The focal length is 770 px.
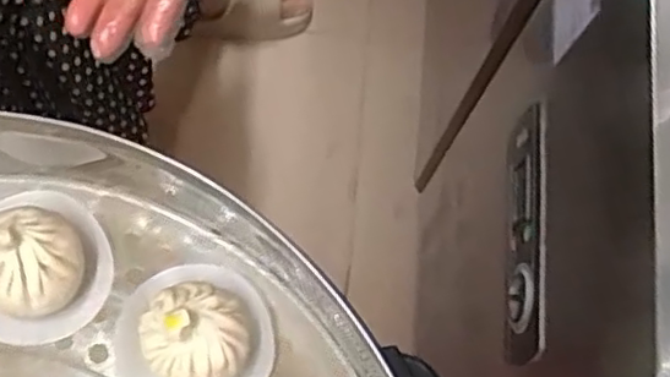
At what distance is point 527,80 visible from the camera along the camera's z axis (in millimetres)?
561

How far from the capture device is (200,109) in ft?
3.841

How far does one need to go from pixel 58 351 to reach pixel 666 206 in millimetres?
338

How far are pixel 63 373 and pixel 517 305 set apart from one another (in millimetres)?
291

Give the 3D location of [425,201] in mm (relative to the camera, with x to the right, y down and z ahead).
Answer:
(103, 18, 920)

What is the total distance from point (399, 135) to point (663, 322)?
33.49 inches

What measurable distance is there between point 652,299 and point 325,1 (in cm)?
105.3

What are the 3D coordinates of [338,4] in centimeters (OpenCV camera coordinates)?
(0.0, -28.8, 126.9)

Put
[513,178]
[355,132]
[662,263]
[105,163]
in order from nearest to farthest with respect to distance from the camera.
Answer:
1. [662,263]
2. [105,163]
3. [513,178]
4. [355,132]

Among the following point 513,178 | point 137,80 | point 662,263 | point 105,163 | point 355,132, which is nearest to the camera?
point 662,263

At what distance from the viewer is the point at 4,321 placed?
437mm

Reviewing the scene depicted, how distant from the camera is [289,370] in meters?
0.458

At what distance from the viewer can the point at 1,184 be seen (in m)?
0.466

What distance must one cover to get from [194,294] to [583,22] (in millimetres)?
273

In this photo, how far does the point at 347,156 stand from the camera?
3.863 feet

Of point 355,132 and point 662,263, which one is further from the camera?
point 355,132

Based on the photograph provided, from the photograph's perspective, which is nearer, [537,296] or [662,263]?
[662,263]

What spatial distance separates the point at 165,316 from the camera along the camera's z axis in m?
0.403

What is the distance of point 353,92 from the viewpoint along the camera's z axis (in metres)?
1.198

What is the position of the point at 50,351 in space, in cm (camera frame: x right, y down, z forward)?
(-17.4, 9.9, 44.4)

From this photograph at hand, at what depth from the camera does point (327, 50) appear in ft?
4.107

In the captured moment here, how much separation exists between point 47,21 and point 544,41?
1.510 ft
